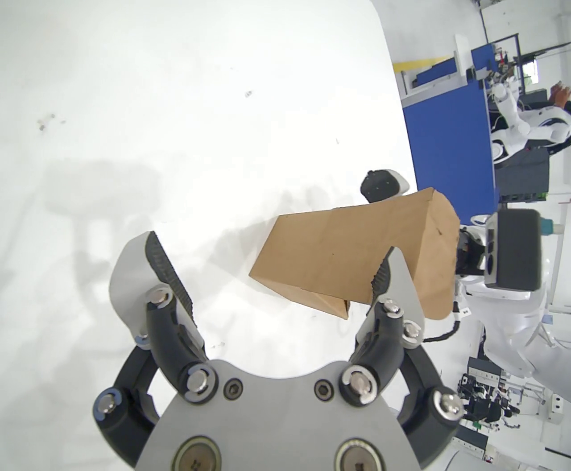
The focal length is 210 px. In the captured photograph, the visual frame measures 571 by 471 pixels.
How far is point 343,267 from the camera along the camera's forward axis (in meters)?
0.154

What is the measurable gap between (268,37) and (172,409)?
0.332 m

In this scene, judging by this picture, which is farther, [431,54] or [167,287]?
[431,54]

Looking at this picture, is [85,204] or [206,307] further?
[206,307]

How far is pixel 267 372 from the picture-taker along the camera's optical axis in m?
0.251

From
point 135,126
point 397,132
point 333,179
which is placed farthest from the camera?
point 397,132

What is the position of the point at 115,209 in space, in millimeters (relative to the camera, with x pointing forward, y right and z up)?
(153, -120, 23)

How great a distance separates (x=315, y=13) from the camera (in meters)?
0.282

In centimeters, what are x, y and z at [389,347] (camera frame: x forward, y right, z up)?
(6.7, 3.6, -3.4)

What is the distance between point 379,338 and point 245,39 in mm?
294

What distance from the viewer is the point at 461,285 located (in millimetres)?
266

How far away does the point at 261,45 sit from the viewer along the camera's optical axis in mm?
228

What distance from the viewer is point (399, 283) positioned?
9.4 cm

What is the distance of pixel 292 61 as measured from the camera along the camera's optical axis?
259 millimetres

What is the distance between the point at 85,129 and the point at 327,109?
11.34 inches

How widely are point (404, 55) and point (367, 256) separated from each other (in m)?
3.142

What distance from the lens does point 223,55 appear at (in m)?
0.201

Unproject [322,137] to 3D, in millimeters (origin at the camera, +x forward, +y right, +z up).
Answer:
(300, 64, 147)

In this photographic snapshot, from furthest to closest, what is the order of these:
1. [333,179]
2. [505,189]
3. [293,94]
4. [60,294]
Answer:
1. [505,189]
2. [333,179]
3. [293,94]
4. [60,294]

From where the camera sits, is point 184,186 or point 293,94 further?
point 293,94

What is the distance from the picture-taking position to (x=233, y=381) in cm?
6.1

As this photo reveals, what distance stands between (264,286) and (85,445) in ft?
0.641

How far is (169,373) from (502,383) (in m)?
7.275
